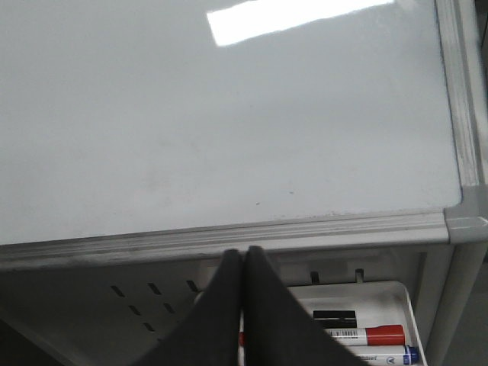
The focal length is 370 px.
The depth of the red-capped at pixel [385, 335] is 32.3 centimeters.
The object referred to as the red-capped at pixel [385, 335] is roughly 3.0 centimeters long.
